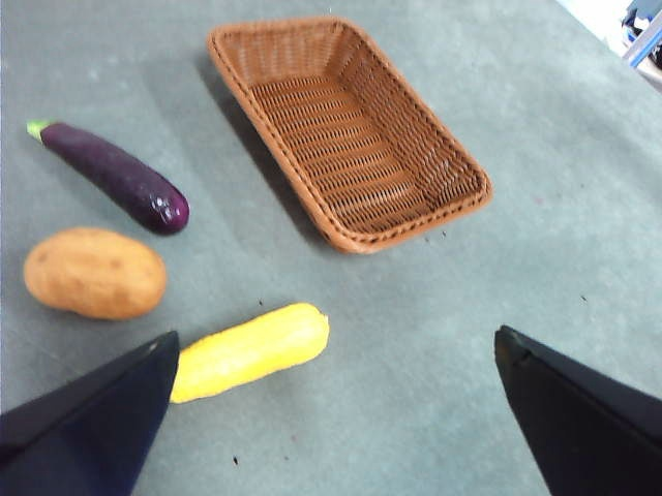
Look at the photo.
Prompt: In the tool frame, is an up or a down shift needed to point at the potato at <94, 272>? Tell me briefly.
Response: It's down in the gripper's frame.

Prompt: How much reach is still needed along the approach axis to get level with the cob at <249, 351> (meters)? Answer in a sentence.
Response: For the fingertips to be even with the cob at <249, 351>, the arm must advance 0.172 m.

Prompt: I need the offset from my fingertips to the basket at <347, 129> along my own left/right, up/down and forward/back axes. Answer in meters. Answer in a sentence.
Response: The end effector reaches the basket at <347, 129> with its fingertips after moving 0.009 m to the right, 0.011 m up and 0.442 m forward.

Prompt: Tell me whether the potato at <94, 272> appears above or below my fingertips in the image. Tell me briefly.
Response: The potato at <94, 272> appears above the fingertips in the image.

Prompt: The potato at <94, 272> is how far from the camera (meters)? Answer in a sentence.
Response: The potato at <94, 272> has a depth from the camera of 0.317 m.

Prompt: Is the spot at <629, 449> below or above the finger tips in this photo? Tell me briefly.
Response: The spot at <629, 449> appears below the finger tips in the photo.

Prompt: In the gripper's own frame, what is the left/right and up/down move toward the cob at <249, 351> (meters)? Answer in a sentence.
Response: To face the cob at <249, 351> head-on, the hand should translate 0.063 m to the left and 0.114 m down.

